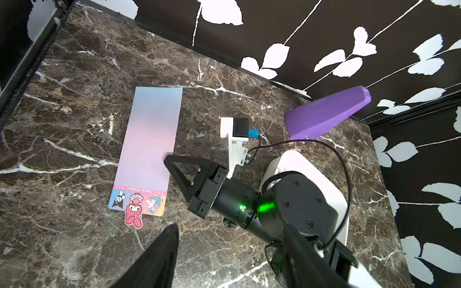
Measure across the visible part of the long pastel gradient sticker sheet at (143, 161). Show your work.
Actual span ≈ 26.6 cm
Edge pixels: (133, 225), (156, 87)
Span in the image = √((156 - 133)² + (225 - 87)²) = 140 px
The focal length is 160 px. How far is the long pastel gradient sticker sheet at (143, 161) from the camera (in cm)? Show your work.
Depth = focal length × actual span / span in the image = 160 × 26.6 / 140 = 30.4 cm
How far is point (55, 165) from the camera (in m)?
0.26
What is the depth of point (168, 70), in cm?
39.9
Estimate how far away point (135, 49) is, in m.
0.38
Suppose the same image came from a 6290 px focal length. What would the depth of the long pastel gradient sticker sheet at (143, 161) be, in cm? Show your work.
Depth = focal length × actual span / span in the image = 6290 × 26.6 / 140 = 1195.1 cm
